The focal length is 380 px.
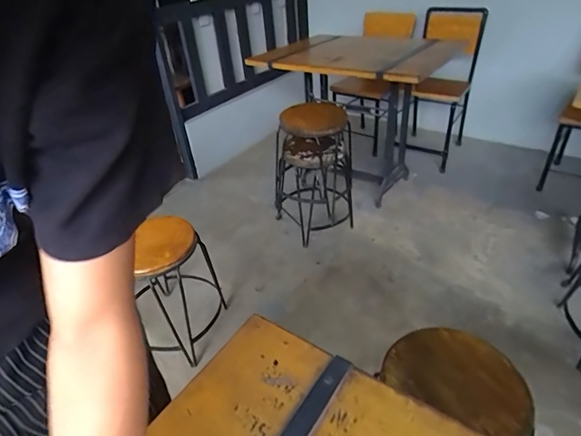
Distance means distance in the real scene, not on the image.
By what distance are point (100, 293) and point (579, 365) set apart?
148.2 cm

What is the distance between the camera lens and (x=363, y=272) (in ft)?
5.424

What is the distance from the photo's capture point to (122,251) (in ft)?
0.949

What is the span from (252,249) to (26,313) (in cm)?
149.5

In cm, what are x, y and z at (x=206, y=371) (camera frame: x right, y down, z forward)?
(-11.8, 21.7, 53.9)

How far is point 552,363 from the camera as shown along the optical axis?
1248mm

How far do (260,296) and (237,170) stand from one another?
0.755 meters

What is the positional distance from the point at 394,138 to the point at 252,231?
894mm

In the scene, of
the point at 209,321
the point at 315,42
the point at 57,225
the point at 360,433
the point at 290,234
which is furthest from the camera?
the point at 315,42

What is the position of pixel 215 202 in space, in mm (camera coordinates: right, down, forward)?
(-404, -84, 2068)

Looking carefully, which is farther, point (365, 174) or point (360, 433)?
point (365, 174)

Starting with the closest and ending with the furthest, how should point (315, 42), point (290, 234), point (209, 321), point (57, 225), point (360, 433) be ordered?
point (57, 225)
point (360, 433)
point (209, 321)
point (290, 234)
point (315, 42)

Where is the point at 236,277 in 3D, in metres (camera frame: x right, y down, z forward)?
(-0.249, 0.274, 1.762)

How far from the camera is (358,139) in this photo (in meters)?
2.382

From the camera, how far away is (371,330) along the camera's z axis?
4.920 ft

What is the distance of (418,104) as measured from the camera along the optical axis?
2.056 m

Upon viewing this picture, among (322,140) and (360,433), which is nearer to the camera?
(360,433)

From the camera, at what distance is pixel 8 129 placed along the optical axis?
20.6 cm

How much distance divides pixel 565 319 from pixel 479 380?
0.745 metres

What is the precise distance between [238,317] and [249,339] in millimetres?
1069

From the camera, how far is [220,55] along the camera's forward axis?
211.9 cm

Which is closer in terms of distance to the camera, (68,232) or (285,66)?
(68,232)

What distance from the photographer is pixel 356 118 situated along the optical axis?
2.425 meters
